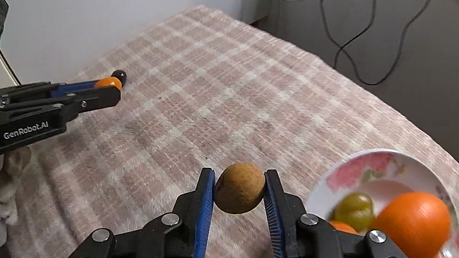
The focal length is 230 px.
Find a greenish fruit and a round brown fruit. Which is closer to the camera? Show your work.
Greenish fruit: pixel (354, 210), depth ≈ 13.9 cm
Round brown fruit: pixel (238, 188), depth ≈ 10.4 cm
Comparison: 10.4 < 13.9
Closer to the camera: round brown fruit
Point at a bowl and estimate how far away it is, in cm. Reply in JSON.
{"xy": [366, 167], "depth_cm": 17.1}
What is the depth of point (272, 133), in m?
0.225
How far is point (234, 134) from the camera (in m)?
0.224
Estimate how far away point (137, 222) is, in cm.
16.3
